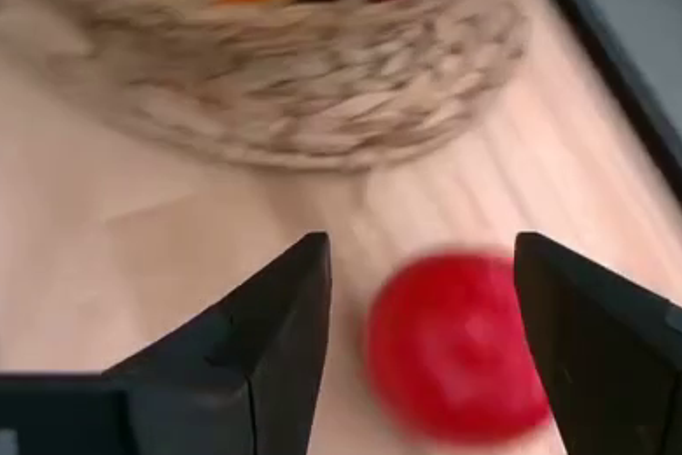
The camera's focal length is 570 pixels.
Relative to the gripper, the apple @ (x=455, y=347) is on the right.
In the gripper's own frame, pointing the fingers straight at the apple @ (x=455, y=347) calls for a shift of 0.016 m right and 0.076 m down.
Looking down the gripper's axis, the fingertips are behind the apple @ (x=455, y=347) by 0.065 m.
